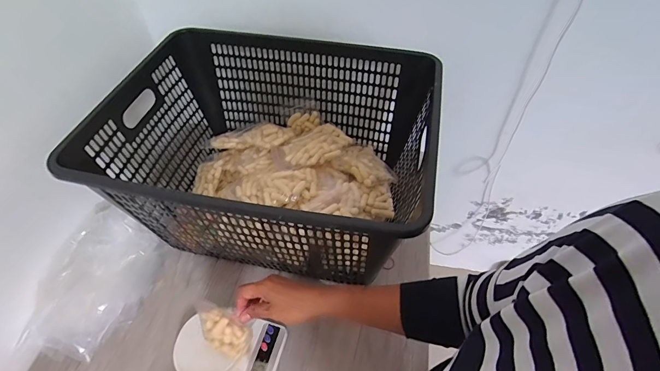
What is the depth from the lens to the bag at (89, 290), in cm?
65.6
